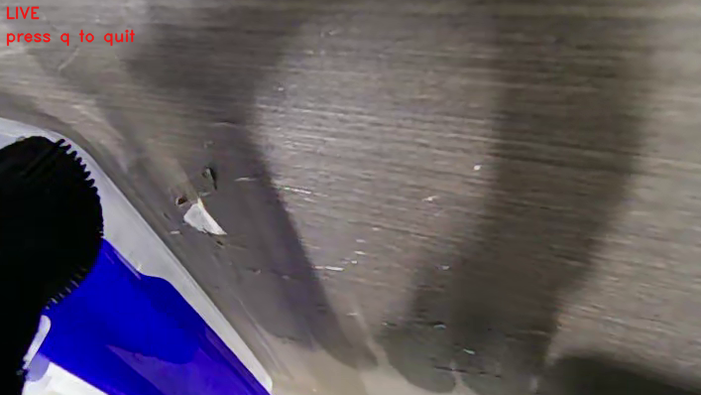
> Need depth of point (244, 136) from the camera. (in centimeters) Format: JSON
{"value_cm": 10.4}
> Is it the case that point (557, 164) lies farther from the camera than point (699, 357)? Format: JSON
{"value": false}
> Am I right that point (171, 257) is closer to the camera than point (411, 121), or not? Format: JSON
{"value": false}
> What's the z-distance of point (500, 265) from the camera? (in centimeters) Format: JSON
{"value_cm": 10.9}
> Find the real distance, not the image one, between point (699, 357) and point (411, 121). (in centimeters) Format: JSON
{"value_cm": 7.6}
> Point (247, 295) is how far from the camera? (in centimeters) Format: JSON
{"value_cm": 17.9}
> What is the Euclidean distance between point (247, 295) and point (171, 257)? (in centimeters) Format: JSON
{"value_cm": 3.1}
